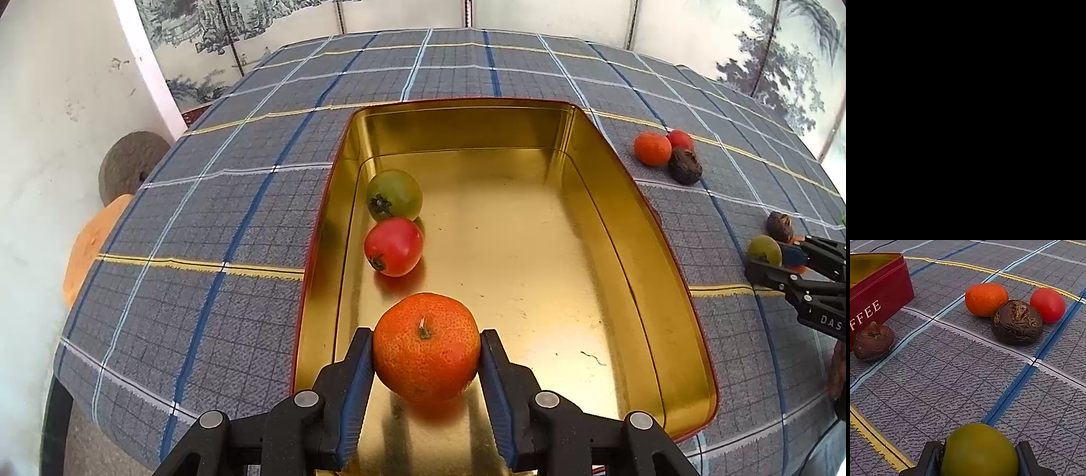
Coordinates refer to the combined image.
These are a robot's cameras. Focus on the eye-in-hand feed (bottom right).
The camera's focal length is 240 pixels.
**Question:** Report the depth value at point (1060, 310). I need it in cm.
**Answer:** 18.8 cm

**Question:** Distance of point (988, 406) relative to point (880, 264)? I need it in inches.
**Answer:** 8.5 in

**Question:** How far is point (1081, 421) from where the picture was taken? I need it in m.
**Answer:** 0.132 m

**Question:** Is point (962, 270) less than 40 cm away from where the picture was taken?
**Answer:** yes

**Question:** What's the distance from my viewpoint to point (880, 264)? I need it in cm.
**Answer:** 26.2 cm

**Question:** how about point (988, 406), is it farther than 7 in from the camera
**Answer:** no

